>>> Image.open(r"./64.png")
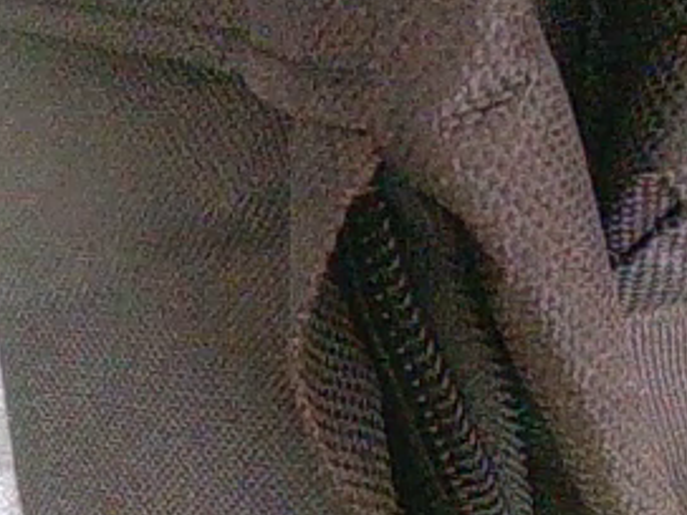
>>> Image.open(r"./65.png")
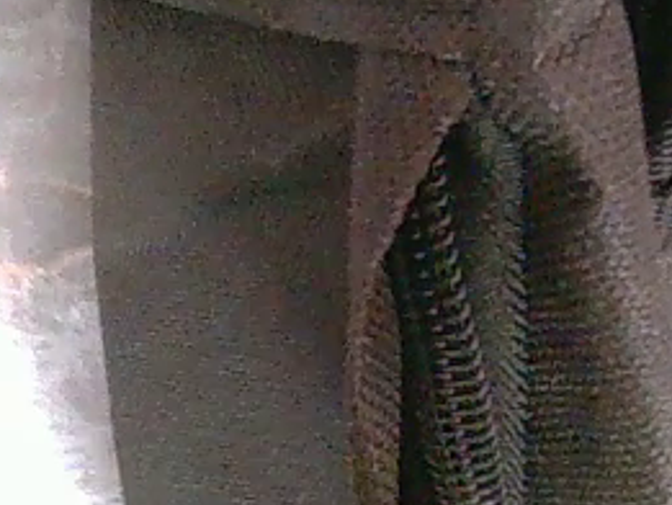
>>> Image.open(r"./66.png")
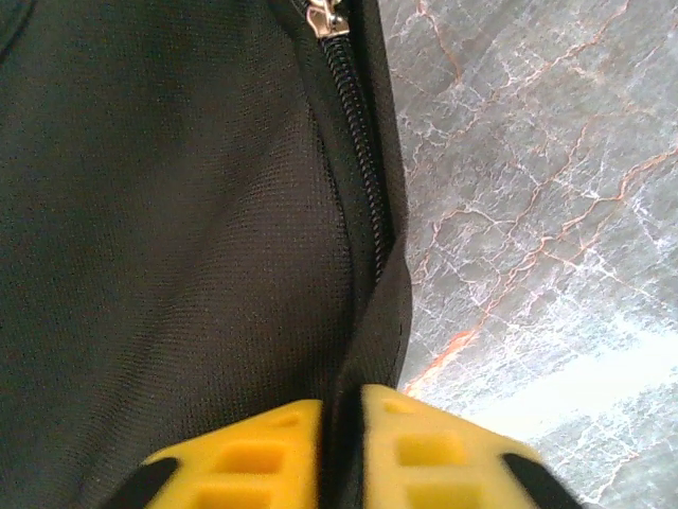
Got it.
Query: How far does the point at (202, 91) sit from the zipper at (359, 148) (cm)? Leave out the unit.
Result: 7.0
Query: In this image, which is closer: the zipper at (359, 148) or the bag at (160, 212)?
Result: zipper
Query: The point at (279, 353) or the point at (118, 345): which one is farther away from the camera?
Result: point at (118, 345)
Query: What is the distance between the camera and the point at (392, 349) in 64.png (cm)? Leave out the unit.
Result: 8.5
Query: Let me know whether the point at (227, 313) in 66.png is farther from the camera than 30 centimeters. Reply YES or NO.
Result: NO
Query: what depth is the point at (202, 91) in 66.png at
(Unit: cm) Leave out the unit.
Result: 16.0
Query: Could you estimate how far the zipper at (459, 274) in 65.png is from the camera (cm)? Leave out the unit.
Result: 9.0
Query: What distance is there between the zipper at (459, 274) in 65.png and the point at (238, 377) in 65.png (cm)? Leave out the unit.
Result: 5.5
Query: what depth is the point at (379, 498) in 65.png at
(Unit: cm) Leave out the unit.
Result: 8.6
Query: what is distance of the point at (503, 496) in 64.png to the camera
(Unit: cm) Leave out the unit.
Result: 8.8
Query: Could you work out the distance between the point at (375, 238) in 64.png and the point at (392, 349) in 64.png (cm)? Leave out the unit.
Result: 1.1
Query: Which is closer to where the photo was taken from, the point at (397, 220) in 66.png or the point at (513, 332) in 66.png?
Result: point at (397, 220) in 66.png
